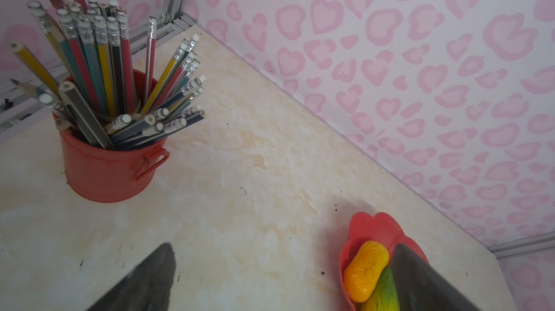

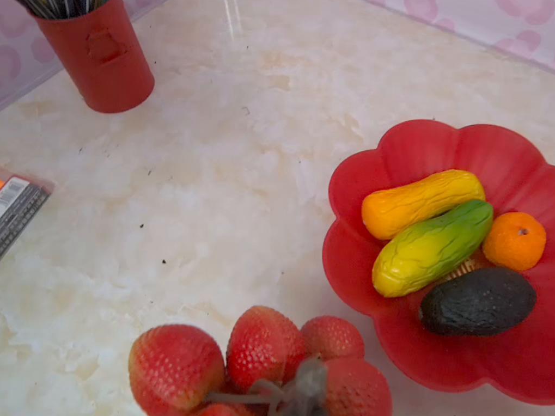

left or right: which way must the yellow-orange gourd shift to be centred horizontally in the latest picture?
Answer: Left
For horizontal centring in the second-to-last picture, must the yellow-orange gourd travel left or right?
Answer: Left
